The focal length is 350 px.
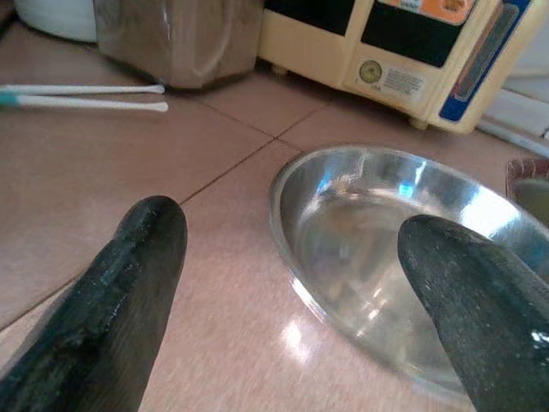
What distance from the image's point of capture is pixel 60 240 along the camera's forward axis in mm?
159

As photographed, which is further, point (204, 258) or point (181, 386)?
point (204, 258)

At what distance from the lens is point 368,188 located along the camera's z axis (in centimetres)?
23.3

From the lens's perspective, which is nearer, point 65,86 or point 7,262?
point 7,262

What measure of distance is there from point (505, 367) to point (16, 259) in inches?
6.92

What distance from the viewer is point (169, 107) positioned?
0.274 m

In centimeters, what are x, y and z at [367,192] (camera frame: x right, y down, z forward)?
(6.2, -0.9, 23.5)

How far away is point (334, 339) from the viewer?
0.490 ft

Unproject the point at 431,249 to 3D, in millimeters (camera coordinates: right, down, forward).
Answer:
(39, 11, 87)

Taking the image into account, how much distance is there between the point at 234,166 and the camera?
0.233m

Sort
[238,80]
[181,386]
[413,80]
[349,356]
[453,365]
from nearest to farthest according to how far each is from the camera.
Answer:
[453,365], [181,386], [349,356], [413,80], [238,80]

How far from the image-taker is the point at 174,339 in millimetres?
135

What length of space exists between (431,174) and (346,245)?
8.0 cm

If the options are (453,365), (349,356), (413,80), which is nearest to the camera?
(453,365)

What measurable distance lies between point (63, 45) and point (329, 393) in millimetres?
362

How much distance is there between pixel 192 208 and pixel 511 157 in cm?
33.4

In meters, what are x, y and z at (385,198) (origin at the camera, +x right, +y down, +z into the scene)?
(0.074, -0.005, 0.235)

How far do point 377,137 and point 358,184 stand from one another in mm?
104

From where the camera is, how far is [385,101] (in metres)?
0.313

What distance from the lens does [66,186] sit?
18.6 cm

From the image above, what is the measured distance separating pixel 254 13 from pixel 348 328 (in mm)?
267

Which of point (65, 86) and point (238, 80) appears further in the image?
point (238, 80)

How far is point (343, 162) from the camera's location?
216mm
